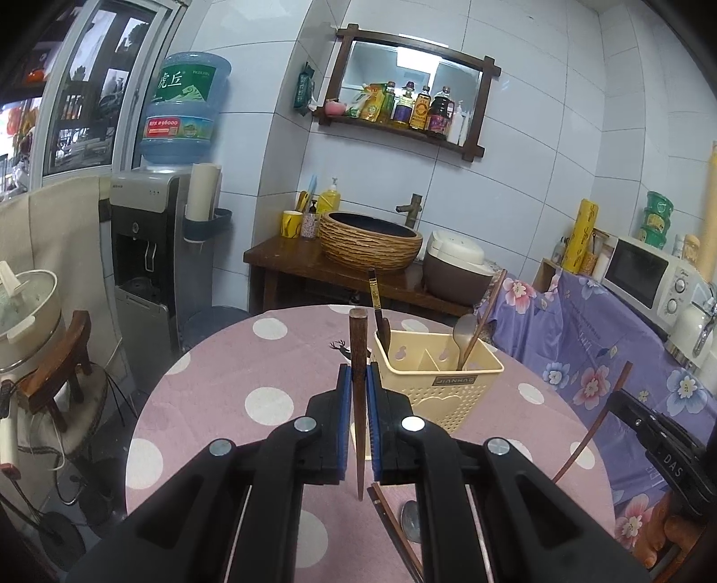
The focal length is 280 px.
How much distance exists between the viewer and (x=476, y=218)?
117.9 centimetres

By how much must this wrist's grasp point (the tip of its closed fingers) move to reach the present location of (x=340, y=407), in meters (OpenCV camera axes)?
(-0.006, 0.002, -0.040)

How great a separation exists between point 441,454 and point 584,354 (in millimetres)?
1060

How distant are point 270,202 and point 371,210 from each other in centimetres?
47.1

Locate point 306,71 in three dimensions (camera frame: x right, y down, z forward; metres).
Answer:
(-0.198, -0.866, 0.755)

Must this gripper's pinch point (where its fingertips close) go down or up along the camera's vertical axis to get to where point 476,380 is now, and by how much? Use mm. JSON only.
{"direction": "down", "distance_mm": 49}

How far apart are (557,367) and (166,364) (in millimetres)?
1507

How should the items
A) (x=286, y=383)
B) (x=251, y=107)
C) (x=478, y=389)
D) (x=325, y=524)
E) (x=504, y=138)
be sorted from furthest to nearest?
(x=504, y=138) → (x=251, y=107) → (x=286, y=383) → (x=478, y=389) → (x=325, y=524)

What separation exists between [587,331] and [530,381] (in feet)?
1.716

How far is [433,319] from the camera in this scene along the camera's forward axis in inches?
36.12

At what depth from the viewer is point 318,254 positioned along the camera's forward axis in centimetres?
99.2

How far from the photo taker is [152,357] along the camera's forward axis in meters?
0.826

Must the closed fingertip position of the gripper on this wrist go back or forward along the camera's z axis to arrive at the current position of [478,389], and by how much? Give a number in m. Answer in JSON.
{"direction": "forward", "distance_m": 0.145}

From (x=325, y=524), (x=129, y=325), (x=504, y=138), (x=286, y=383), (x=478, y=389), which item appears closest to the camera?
(x=325, y=524)

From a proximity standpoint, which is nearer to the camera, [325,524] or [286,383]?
[325,524]

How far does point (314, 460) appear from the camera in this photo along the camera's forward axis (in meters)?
0.068

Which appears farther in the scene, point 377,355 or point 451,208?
point 451,208

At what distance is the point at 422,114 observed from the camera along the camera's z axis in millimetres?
939

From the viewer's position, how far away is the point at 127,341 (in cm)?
81.7

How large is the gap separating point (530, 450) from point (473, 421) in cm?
12.1

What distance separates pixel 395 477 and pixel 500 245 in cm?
137.6

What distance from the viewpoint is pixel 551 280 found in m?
1.117

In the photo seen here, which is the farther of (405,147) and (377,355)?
(405,147)

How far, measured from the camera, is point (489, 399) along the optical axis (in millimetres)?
453

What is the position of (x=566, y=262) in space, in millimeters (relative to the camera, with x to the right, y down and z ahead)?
(969, -180, 1004)

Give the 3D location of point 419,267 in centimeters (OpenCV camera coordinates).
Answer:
(25.4, -13.9, 112.8)

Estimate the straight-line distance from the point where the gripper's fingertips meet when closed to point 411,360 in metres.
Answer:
0.200
